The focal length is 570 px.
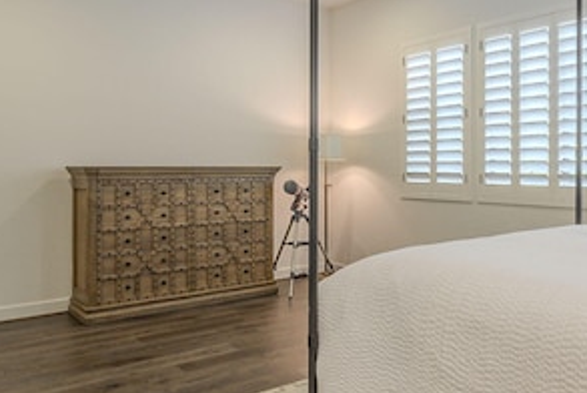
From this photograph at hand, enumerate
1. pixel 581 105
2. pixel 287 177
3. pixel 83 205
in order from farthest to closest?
pixel 287 177 > pixel 83 205 > pixel 581 105

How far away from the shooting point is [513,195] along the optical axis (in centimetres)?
395

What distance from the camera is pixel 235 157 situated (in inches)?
219

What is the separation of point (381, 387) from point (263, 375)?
5.96 feet

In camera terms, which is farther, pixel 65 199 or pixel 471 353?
pixel 65 199

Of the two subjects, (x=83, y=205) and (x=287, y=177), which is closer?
(x=83, y=205)

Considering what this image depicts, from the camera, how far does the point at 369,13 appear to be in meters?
5.45

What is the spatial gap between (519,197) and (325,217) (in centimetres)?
259

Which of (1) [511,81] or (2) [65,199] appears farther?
(2) [65,199]

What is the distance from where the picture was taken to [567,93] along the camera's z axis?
11.4 feet

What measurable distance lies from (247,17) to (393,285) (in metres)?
4.47

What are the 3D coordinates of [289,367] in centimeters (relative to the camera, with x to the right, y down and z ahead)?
(0, 97, 336)

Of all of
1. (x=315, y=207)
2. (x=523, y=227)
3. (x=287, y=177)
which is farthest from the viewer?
(x=287, y=177)

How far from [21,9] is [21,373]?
267 cm

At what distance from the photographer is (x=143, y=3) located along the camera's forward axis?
509 centimetres

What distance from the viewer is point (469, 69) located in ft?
14.0

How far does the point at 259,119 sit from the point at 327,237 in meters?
1.43

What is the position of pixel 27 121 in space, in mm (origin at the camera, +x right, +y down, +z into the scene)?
(-1935, -581, 4741)

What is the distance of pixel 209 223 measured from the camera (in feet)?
16.1

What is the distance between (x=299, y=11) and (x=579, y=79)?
11.4 feet

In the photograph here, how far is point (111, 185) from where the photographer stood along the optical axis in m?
4.53

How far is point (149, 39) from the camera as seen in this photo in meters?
5.13

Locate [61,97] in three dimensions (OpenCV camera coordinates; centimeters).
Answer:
(-174, -78, 483)
